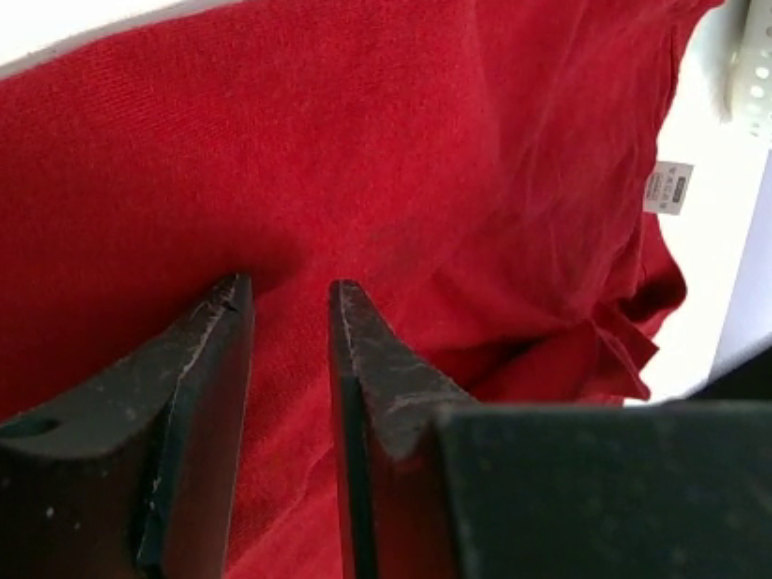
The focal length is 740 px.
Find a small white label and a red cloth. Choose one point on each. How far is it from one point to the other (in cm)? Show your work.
Small white label: at (666, 195), depth ≈ 36.0 cm
Red cloth: at (428, 130), depth ≈ 17.1 cm
Offset across the image ≈ 14.8 cm
Depth offset = 36.0 − 17.1 = 18.9 cm
Total distance = √(offset across the image² + depth offset²) = √(14.8² + 18.9²) = 24.0 cm
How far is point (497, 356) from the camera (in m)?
0.247
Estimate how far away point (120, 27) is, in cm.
11.4
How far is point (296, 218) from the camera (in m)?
0.150
